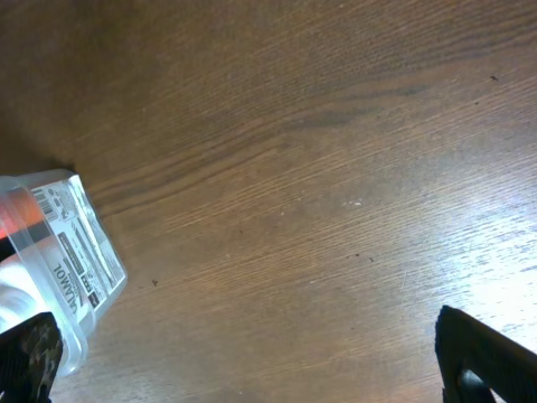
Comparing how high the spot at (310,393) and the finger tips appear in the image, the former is lower.
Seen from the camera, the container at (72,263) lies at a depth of 24 centimeters.
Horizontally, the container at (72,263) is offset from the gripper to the left.
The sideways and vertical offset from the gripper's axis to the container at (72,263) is 11 centimeters left and 7 centimeters down.
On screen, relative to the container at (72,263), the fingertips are lower.
